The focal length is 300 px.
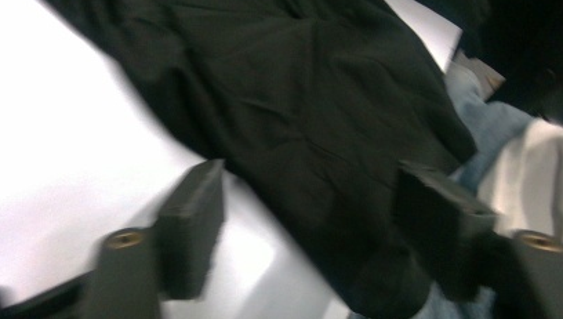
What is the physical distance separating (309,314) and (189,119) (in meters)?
0.085

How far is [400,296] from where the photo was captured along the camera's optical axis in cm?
11.5

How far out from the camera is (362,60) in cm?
16.9

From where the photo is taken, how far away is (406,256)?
0.374 ft

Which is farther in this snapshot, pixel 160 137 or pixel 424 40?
pixel 424 40

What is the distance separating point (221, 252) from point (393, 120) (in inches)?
4.35

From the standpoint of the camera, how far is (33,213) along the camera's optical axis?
0.090 metres

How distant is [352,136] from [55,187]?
0.118 m

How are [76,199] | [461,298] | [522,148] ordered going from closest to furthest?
[461,298] → [76,199] → [522,148]

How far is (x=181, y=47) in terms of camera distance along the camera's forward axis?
0.122m

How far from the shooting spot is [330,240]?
11.6 centimetres

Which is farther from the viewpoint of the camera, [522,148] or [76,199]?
[522,148]

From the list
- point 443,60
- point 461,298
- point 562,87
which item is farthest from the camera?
point 562,87

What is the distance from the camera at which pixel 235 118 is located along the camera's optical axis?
121 millimetres

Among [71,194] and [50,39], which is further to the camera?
[50,39]

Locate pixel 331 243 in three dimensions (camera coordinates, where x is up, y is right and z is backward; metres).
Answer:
(-0.033, 0.020, -0.116)

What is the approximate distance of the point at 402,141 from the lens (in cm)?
15.4

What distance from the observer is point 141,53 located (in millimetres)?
117

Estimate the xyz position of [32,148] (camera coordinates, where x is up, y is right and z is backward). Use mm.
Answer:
(4, -82, -99)

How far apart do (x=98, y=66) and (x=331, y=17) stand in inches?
5.19

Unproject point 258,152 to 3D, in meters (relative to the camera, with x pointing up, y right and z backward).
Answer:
(0.003, -0.009, -0.120)

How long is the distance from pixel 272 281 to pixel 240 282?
1.1cm
